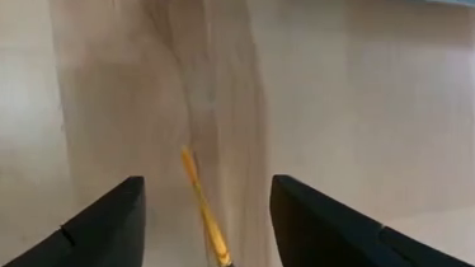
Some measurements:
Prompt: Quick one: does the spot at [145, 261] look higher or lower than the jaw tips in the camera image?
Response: Lower.

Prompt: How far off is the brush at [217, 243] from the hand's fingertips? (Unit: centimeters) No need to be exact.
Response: 2 cm.

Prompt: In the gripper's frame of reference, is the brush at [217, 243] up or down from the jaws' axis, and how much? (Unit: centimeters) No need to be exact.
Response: 2 cm down.

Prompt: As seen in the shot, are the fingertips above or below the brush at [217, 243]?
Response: Above.

